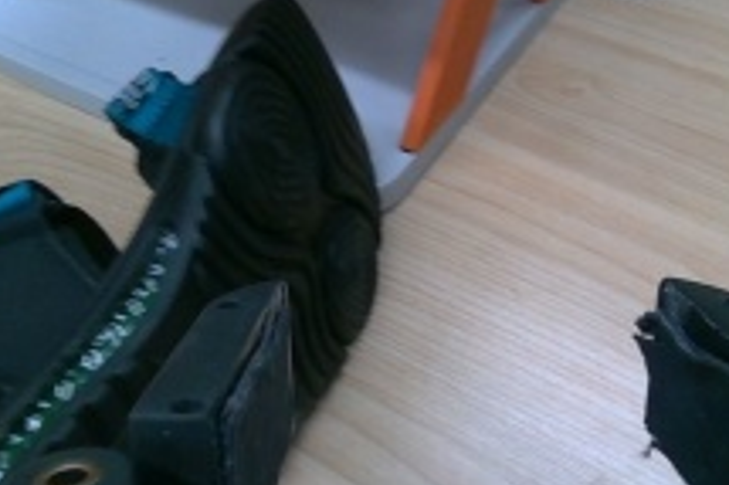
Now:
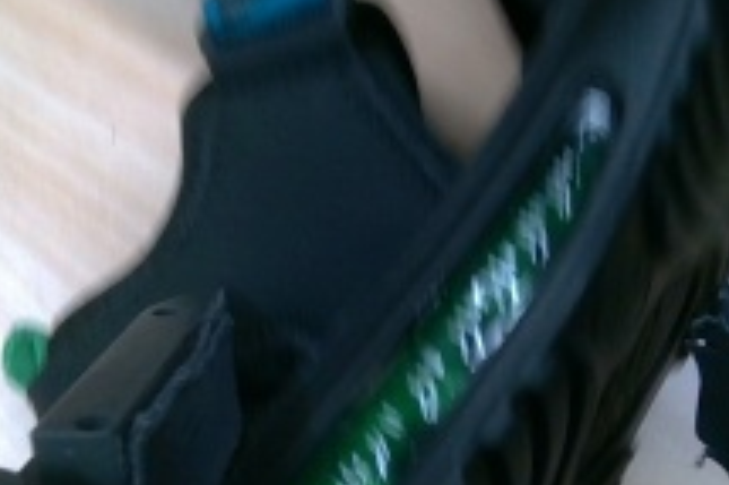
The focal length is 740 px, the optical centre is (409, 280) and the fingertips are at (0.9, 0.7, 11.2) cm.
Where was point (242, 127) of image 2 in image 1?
out of view
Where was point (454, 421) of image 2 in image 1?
[75, 397]
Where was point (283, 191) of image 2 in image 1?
[5, 303]
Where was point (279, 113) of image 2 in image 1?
[4, 261]
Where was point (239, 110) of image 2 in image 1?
out of view
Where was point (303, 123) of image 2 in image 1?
[18, 264]
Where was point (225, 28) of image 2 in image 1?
out of view
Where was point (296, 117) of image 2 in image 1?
[14, 261]
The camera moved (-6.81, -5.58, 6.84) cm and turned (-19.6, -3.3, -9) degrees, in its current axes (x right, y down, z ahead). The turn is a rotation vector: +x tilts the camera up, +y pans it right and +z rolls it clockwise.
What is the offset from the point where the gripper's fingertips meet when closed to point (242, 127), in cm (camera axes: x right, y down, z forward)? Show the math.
Match in image 1: out of view, so can't triangulate
Depth by eye ≈ 11.8 cm
Right of the camera = (x - centre x) × depth / focal length = (242 - 409) × 11.8 / 740 = -2.7 cm
Down from the camera = (y - centre y) × depth / focal length = (127 - 280) × 11.8 / 740 = -2.4 cm
Offset = (right, down, depth) - fingertips = (-2.7, -2.4, 11.8) - (0.9, 0.7, 11.2) = (-3.6, -3.1, 0.6) cm
Between the fingers? no
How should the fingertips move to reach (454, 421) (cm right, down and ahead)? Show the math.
Match in image 1: (75, 397)
Lens distortion: small
Corrected for the turn = (75, 397) rotated by (19.6, 3.3, 9) degrees = (126, 92)
Shift in y = 92 - 421 = -329 px
Pixels from centre = 92 - 280 = -188 px
Depth = (focal length × move down - pixels from centre × move ahead) / shift = (740 × (-5.58) - (-188) × 6.84) / (-329) = (-4129.2 - (-1285.92)) / (-329) = -2843.28 / (-329) = 8.6 cm
Right of the camera = (x - centre x) × depth / focal length = (454 - 409) × 8.6 / 740 = 0.5 cm
Down from the camera = (y - centre y) × depth / focal length = (421 - 280) × 8.6 / 740 = 1.6 cm
Offset = (right, down, depth) - fingertips = (0.5, 1.6, 8.6) - (0.9, 0.7, 11.2) = (-0.4, 0.9, -2.6) cm
Between the fingers? maybe
